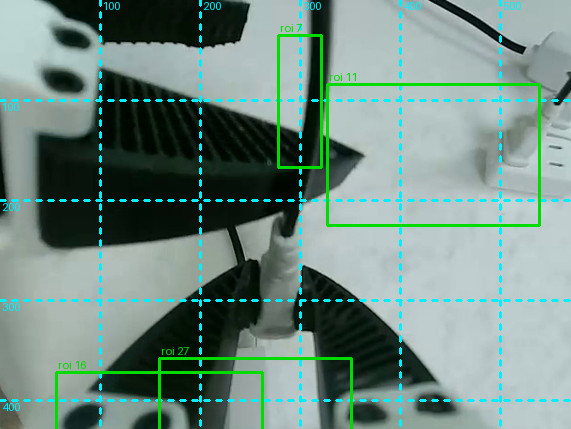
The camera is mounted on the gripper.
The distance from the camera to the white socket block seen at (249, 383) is 0.212 m.
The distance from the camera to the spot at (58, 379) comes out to 0.220 m.
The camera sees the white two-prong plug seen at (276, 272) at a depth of 0.117 m.
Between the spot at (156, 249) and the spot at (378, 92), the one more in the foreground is the spot at (156, 249).
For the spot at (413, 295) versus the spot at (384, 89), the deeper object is the spot at (384, 89).
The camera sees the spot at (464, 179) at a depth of 0.255 m.
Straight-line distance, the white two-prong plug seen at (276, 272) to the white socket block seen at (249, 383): 0.118 m.
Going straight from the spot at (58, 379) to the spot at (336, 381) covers 0.192 m.
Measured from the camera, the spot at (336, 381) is 0.085 m away.
